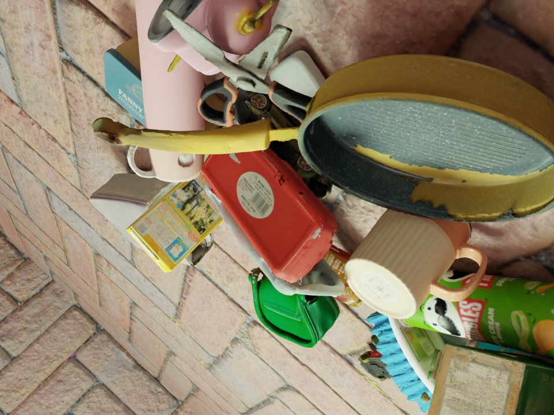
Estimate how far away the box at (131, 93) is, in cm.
66.9
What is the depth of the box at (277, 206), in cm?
55.1
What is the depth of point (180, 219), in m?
0.769
